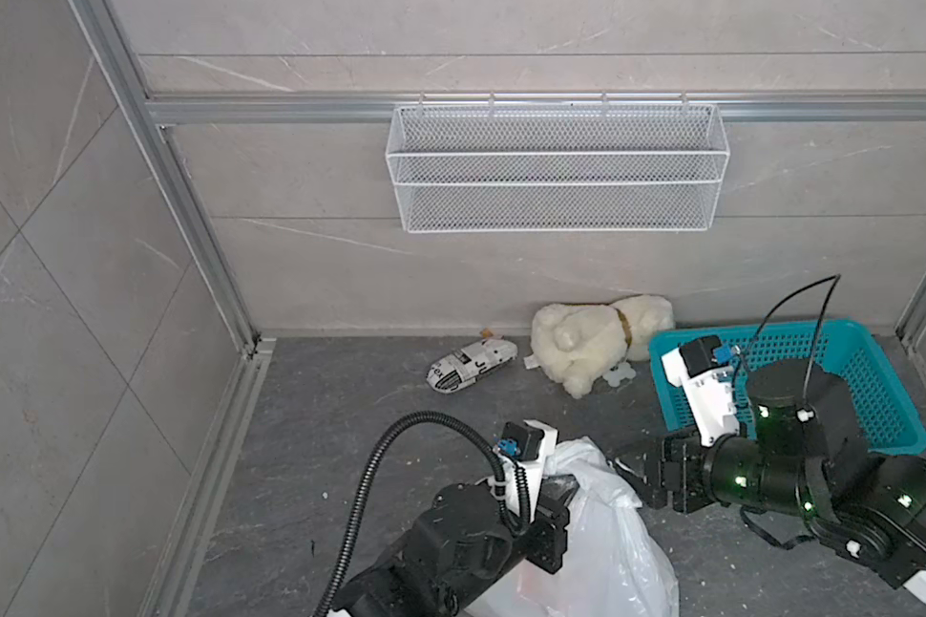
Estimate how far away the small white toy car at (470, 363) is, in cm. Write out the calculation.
True size ≈ 16.5 cm
Endpoints: (427, 385), (514, 341)
Apparent size = √((514 - 427)² + (385 - 341)²) = 97 px
Focal length ≈ 700 px
Depth = focal length · true size / apparent size = 700 · 16.5 / 97 = 119.1 cm
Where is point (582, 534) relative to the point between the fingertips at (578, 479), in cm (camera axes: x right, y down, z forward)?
0.5, 6.2, 1.8
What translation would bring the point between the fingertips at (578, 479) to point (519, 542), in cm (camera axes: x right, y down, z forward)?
-6.0, 4.6, -9.7
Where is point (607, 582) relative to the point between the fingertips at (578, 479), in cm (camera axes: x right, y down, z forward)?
3.5, 12.3, 4.9
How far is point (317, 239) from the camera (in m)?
1.116
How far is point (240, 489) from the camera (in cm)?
103.9
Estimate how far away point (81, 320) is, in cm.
84.4
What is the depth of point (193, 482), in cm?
110.6
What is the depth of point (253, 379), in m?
1.205
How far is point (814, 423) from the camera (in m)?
0.490
